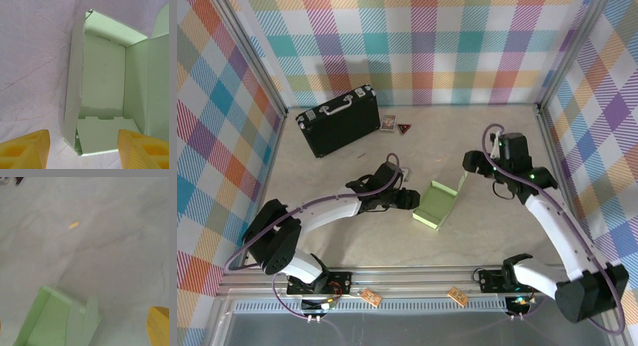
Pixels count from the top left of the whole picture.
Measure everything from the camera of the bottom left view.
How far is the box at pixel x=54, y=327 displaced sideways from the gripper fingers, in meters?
0.028 meters left
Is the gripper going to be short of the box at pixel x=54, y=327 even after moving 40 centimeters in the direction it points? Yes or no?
no
